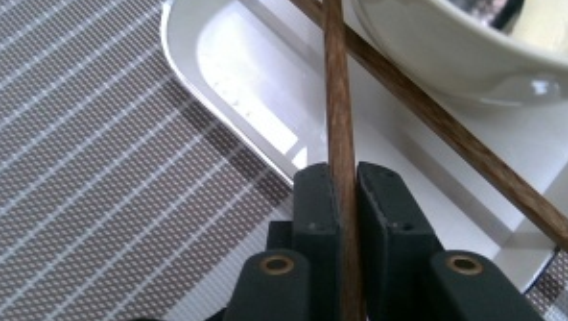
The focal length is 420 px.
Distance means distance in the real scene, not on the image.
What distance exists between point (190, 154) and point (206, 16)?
0.05 metres

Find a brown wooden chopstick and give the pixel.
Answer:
(334, 89)

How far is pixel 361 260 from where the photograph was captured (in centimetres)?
8.9

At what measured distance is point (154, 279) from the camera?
137 mm

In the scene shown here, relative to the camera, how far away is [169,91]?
15.6 cm

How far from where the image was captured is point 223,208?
145 mm

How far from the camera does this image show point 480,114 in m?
0.15

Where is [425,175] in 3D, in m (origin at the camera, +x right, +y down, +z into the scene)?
(0.051, 0.006, 0.147)

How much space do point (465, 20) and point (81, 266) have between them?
134 millimetres

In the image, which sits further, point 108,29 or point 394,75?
point 108,29

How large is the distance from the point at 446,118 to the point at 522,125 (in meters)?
0.05

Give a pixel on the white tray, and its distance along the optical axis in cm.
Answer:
[246, 68], 15.7 cm

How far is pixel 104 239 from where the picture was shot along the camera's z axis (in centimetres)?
14.1

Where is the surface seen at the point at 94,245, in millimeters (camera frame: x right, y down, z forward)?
(-63, 28, 140)

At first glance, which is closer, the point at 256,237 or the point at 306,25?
the point at 256,237

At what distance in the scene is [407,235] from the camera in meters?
0.07

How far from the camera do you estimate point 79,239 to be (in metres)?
0.14
